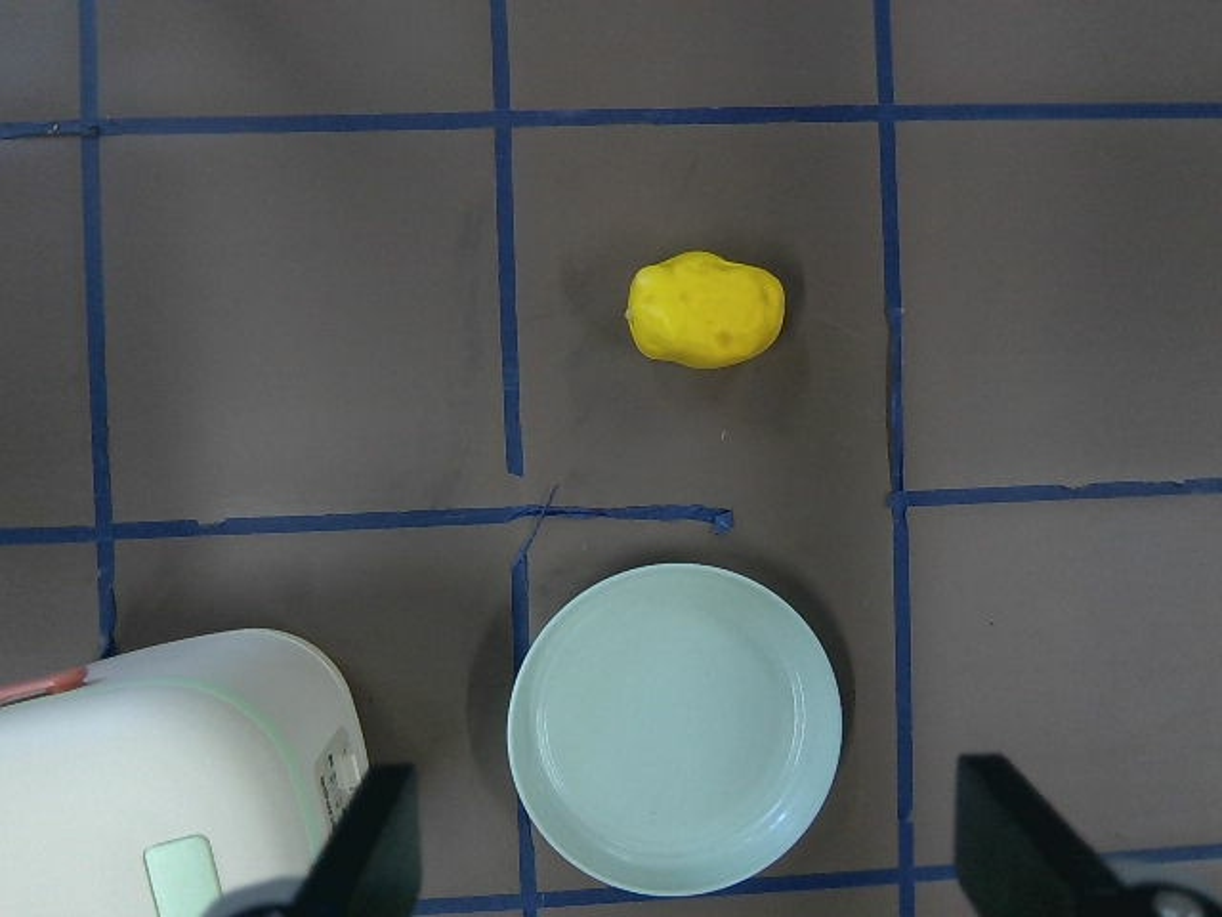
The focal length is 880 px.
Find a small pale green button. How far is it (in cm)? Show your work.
Location: (180, 864)
Endpoints: (151, 887), (214, 871)
Apparent size = √((214 − 151)² + (887 − 871)²) = 65 px
Actual size ≈ 2.5 cm
Distance = focal length × actual size ÷ apparent size = 880 × 2.5 ÷ 65 = 33.8 cm
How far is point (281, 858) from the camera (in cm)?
36.4
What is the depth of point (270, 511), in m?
0.53
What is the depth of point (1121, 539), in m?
0.56
